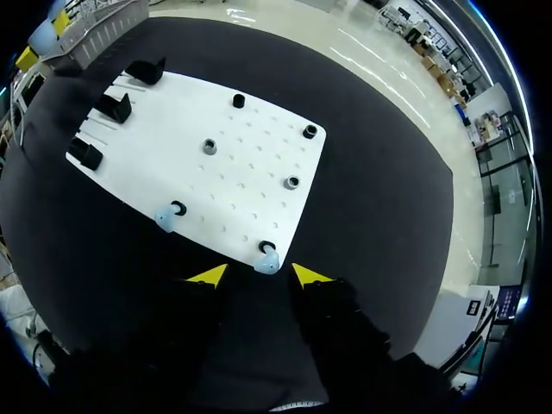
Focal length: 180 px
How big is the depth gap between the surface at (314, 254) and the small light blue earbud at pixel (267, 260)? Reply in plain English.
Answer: Subtracting the depth of the small light blue earbud at pixel (267, 260) from that of the surface at (314, 254) gives 46 millimetres.
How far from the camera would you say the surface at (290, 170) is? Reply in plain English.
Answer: The surface at (290, 170) sits 171 millimetres from the camera.
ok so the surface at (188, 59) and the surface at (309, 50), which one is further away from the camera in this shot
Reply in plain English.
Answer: Out of the surface at (188, 59) and the surface at (309, 50), the one further from the camera is the surface at (309, 50).
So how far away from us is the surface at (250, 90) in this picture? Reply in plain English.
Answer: The range from the camera to the surface at (250, 90) is 185 millimetres.
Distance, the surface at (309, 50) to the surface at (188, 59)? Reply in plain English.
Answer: The real-world distance between the surface at (309, 50) and the surface at (188, 59) is approximately 199 millimetres.
